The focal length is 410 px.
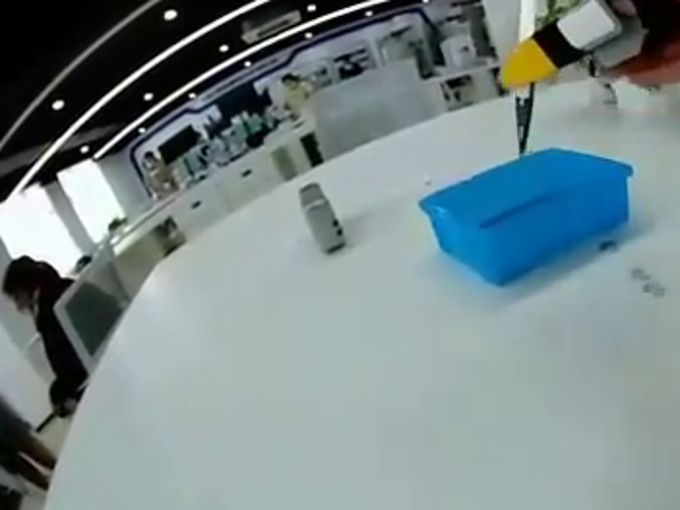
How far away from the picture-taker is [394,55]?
3305mm

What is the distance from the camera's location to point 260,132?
18.381 ft

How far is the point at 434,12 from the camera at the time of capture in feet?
16.442

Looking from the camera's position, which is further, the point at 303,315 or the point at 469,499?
the point at 303,315

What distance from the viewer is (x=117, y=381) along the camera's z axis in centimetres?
55.7

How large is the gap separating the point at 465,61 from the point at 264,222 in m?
2.964

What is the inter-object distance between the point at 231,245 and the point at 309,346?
1.650ft

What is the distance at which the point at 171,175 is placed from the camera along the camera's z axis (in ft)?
17.473

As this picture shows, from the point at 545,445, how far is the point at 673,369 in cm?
9.0

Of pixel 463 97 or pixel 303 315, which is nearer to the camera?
pixel 303 315

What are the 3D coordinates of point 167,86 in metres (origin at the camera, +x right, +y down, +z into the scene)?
(-2.694, -2.598, 5.399)

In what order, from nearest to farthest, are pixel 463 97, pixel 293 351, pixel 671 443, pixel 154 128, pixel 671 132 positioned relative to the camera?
pixel 671 443
pixel 293 351
pixel 671 132
pixel 463 97
pixel 154 128

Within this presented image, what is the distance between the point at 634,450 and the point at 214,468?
11.50 inches

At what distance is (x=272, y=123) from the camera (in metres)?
5.597

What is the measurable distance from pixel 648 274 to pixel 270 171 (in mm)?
2596

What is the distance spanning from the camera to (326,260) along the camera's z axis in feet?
1.655

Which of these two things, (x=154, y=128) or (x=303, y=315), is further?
(x=154, y=128)

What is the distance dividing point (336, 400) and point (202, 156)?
581.5cm

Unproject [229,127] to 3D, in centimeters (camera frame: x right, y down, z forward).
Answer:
(-165.9, -187.2, 559.1)

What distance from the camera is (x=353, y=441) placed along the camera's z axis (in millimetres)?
238

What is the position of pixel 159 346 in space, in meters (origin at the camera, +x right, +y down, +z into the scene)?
(-0.276, 0.114, 0.565)

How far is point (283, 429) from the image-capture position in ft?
0.919

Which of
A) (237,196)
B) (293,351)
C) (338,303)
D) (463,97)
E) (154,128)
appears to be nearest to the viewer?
(293,351)
